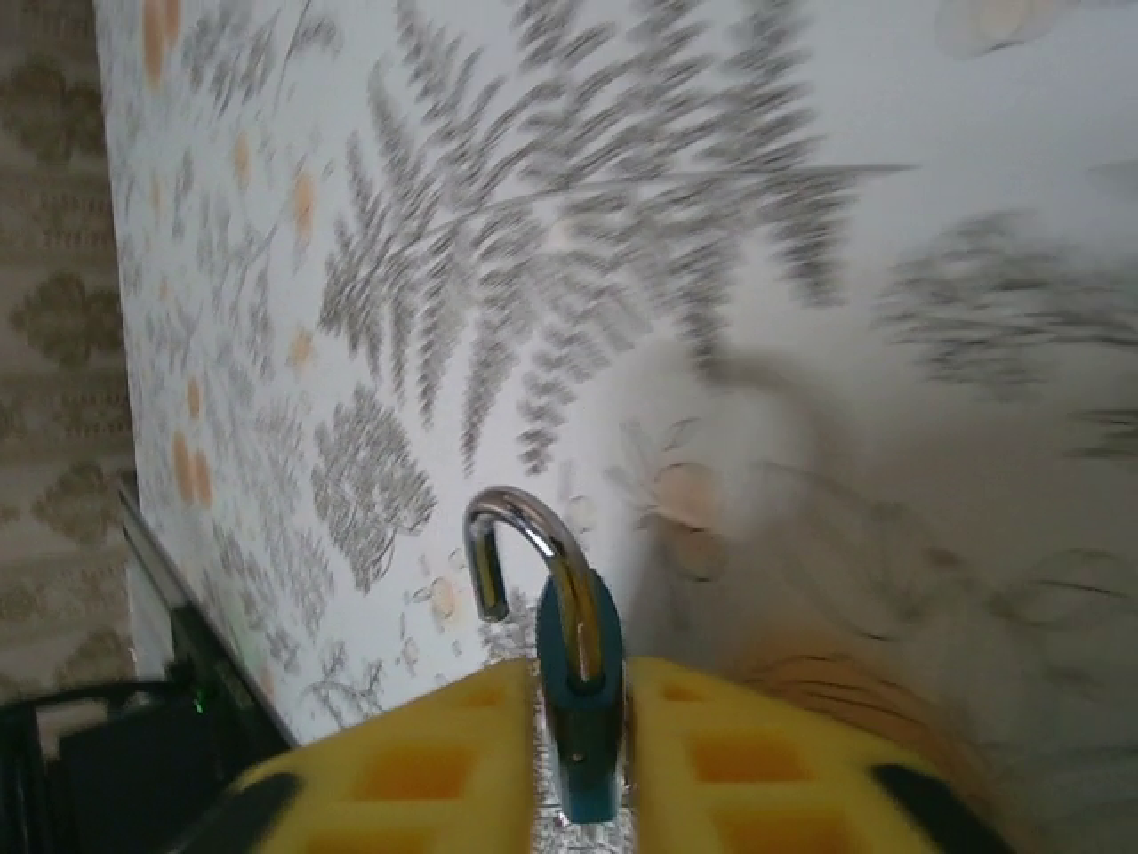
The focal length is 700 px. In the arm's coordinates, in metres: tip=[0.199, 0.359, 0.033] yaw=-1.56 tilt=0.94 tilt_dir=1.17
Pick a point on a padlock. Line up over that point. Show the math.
Padlock: pixel (582, 685)
Where the gripper would land: (583, 691)
Error right in the image ≈ 0.004 m
Error up in the image ≈ 0.004 m
Image right, in the arm's axes = (cos(yaw), sin(yaw)) = (cos(-1.56), sin(-1.56)) = (0.011, -1.000)
Image up, in the arm's axes = (-sin(yaw), cos(yaw)) = (1.000, 0.011)
Move = error right * image right + error up * image up = 0.004 * (0.011, -1.000) + 0.004 * (1.000, 0.011) = (0.004, -0.004) m
New position = tip + move = (0.199, 0.359) + (0.004, -0.004) = (0.203, 0.355) m
Distance to move = sqrt(0.004^2 + (-0.004)^2) = 0.006 m
Lined up before moving (within 0.02 m)? 0.006 < 0.02, so yes
